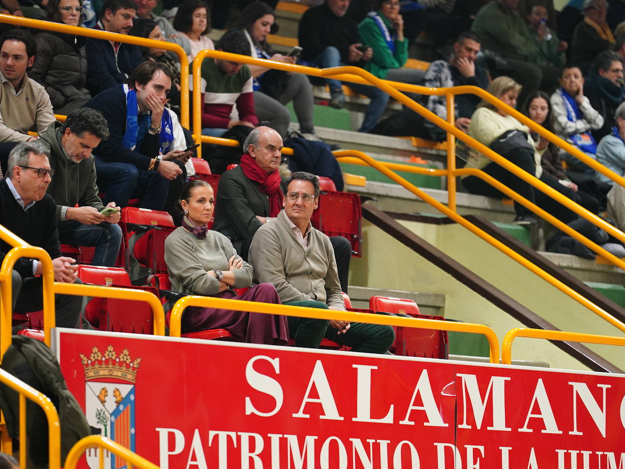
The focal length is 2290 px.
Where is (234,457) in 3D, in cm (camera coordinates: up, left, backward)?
(-96, 34, -985)

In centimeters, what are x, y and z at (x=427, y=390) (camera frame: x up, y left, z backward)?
(-74, -55, -1084)

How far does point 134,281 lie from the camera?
1328 centimetres

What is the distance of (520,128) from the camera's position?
62.8 feet

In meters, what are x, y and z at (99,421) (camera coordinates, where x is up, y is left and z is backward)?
(-0.76, 0.87, -9.30)

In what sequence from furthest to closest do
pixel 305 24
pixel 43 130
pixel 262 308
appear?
1. pixel 305 24
2. pixel 43 130
3. pixel 262 308

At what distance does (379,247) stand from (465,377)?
606 cm

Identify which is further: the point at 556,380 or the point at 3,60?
the point at 3,60

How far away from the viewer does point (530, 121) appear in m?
16.8

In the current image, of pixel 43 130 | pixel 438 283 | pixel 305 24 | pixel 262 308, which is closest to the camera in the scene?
pixel 262 308

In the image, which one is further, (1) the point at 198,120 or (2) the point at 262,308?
(1) the point at 198,120

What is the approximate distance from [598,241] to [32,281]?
8.88 m

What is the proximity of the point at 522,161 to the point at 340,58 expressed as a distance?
3979 millimetres

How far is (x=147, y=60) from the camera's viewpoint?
1734 cm

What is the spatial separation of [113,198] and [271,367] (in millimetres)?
4155

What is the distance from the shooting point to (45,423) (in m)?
8.48

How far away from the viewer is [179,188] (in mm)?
14699

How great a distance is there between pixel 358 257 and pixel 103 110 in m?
3.16

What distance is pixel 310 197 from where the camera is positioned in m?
13.0

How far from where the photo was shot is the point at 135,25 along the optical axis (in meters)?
17.8

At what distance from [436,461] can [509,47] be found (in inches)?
558

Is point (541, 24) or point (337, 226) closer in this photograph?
point (337, 226)

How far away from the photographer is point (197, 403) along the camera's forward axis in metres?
9.72
